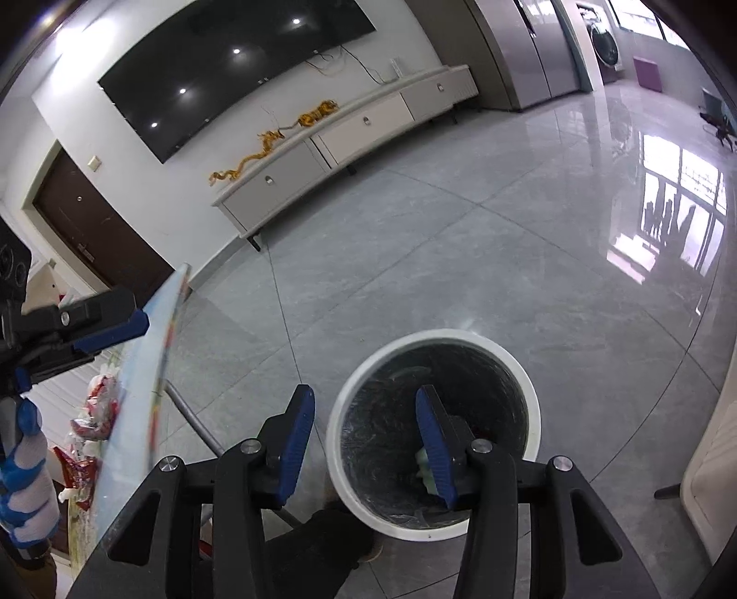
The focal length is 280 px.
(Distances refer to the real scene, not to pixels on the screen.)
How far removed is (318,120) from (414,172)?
66.2cm

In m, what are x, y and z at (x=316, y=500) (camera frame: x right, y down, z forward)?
(-0.107, 0.405, 0.545)

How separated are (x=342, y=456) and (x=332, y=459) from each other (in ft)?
0.04

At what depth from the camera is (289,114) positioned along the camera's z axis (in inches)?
52.81

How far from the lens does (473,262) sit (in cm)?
74.8

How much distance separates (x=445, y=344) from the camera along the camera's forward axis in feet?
1.17

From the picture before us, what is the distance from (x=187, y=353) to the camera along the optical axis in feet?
4.27

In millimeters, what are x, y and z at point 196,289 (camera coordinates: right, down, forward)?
(-1208, -233, 1796)

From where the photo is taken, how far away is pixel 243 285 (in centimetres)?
137.2

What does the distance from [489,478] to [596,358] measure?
59.3 cm

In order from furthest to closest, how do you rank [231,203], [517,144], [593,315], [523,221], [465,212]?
[231,203] > [517,144] > [465,212] > [523,221] > [593,315]

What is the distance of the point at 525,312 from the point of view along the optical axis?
1.932 ft

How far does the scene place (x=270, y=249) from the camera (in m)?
1.47

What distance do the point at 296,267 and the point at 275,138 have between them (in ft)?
2.84

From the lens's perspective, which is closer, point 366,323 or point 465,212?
point 366,323

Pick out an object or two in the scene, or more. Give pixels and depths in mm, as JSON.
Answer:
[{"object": "shared bin", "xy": [384, 437], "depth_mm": 398}]

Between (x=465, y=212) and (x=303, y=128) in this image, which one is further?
(x=303, y=128)

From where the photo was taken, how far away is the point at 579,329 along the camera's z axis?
496 millimetres
